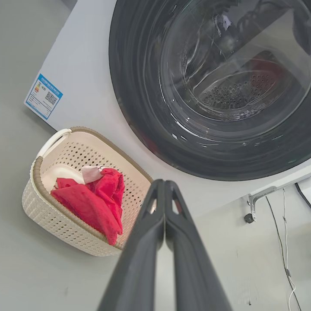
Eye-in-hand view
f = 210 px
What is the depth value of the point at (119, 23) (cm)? 36.0
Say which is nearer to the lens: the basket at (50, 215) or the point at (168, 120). basket at (50, 215)
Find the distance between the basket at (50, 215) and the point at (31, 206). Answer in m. 0.043
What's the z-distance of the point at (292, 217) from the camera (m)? 2.009
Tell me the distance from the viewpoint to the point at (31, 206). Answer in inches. 14.7
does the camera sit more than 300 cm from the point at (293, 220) no
